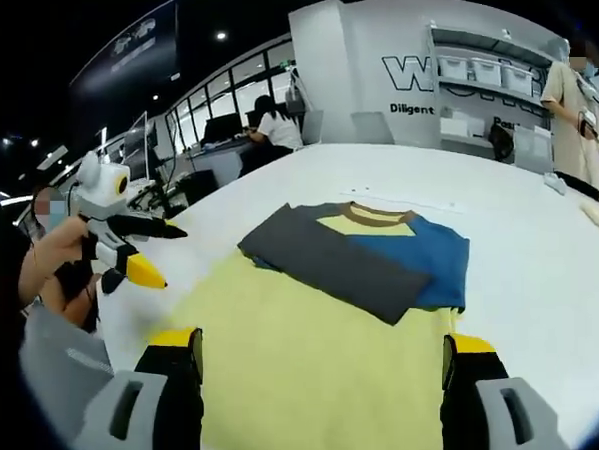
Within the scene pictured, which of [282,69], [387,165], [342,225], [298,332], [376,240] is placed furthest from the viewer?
[282,69]

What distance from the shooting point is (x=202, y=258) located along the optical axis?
1.168 ft

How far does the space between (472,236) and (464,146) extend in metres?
1.99

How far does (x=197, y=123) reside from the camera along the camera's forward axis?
4620 millimetres

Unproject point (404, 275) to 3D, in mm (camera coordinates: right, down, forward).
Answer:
(126, 60, 227)

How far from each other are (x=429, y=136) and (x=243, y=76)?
3.54m

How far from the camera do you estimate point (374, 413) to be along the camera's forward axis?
11.0 cm

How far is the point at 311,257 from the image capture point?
0.965 ft

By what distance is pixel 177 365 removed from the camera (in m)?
0.06

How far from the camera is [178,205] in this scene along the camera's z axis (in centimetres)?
315.8

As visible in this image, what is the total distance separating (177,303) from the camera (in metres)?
0.26

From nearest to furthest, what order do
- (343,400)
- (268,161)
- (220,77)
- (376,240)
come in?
1. (343,400)
2. (376,240)
3. (268,161)
4. (220,77)

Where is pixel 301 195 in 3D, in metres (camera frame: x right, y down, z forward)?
(0.005, -0.072, 0.511)

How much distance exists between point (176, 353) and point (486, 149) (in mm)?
2377

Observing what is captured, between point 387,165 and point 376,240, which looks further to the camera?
point 387,165

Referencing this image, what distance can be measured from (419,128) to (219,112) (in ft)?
13.50

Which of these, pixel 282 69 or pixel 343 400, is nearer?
pixel 343 400

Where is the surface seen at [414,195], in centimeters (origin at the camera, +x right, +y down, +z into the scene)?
(25.0, -6.8, 41.1)

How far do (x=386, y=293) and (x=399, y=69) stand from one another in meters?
2.66

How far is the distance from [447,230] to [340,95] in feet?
7.73

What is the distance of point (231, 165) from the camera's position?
2.14 metres

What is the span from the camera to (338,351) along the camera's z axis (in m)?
0.17

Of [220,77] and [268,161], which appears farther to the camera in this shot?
[220,77]
